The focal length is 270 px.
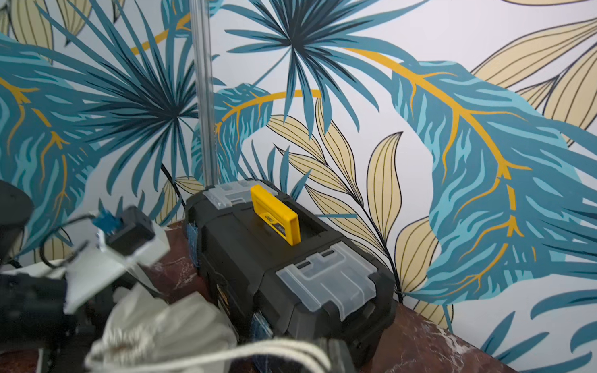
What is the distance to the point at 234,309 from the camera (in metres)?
0.433

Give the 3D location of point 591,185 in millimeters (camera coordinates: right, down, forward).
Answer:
(427, -1, 352)

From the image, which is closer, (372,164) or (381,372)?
(381,372)

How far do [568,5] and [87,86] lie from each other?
0.863m

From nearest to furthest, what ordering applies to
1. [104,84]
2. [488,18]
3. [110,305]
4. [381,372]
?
1. [110,305]
2. [488,18]
3. [381,372]
4. [104,84]

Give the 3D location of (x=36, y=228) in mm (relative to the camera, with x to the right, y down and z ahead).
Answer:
(-558, 89, 645)

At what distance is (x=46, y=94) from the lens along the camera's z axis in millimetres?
598

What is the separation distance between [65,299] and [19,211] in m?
0.089

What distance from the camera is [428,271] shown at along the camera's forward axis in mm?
534

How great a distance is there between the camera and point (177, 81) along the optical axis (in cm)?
77.9

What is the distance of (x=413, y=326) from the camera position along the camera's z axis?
52.5cm

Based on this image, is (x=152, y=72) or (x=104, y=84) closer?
(x=104, y=84)

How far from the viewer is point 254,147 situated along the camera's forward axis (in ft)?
2.558

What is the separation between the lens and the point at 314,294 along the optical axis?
341mm

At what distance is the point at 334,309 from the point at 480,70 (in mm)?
408

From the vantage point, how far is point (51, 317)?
25.5 centimetres

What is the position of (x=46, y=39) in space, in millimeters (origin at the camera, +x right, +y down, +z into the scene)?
(-468, -254, 575)

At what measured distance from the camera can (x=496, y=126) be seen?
16.22 inches

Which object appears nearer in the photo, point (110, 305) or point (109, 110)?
point (110, 305)

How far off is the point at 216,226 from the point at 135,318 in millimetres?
204

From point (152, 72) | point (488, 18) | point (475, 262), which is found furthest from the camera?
point (152, 72)

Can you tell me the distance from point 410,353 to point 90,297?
1.599ft
